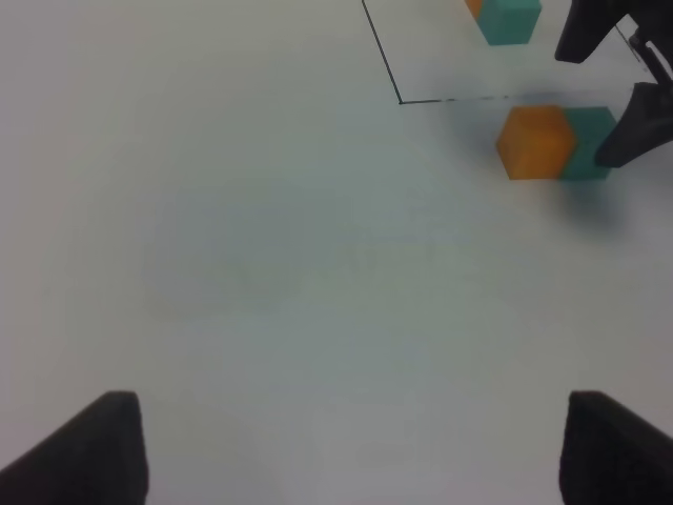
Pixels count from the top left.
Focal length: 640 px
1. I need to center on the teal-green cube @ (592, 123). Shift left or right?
right
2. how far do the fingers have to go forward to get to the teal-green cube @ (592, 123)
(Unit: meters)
0.376 m
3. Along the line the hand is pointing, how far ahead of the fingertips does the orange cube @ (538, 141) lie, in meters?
0.360 m
